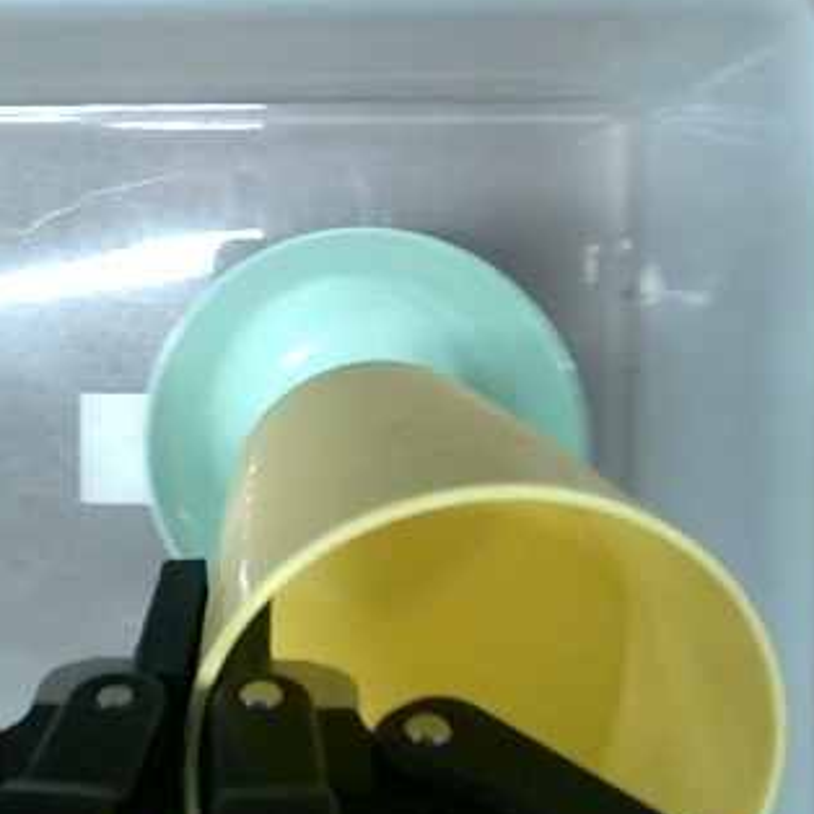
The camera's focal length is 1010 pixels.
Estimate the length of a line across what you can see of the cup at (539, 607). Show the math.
Actual size ≈ 7.3 cm
Opposite edges: (211, 601), (753, 611)
Size in the image = √((753 - 211)² + (611 - 601)²) = 542 px
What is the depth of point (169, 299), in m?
0.32
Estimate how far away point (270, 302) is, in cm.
30.0
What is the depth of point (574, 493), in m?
0.12
